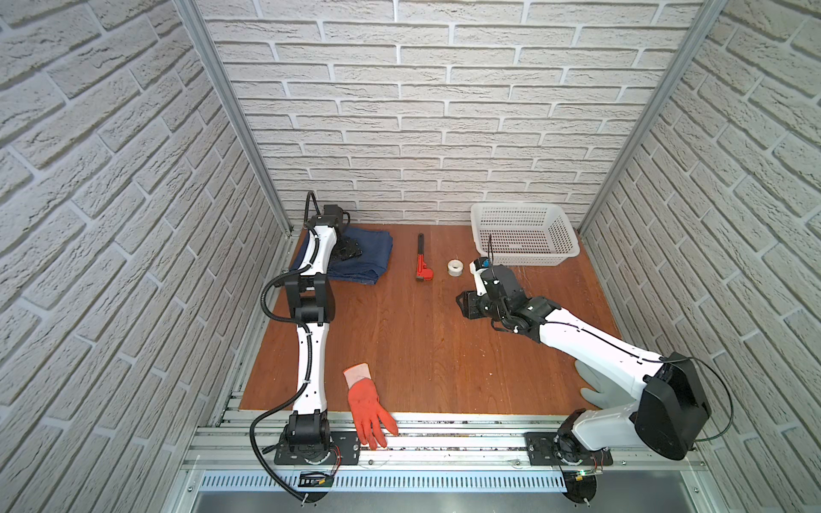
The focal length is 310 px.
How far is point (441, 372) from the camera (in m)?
0.883
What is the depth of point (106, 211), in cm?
53.7
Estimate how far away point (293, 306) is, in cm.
71.1
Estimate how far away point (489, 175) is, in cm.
110.9
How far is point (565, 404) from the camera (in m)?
0.834
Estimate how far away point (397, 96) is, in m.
0.890
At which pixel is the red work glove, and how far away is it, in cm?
(370, 417), 78.5 cm
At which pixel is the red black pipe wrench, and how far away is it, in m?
(423, 273), 1.089 m
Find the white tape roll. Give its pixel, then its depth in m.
(456, 268), 1.099 m
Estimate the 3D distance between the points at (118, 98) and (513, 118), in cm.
92.0
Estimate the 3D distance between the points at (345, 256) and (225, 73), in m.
0.592
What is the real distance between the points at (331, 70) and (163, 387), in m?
0.861
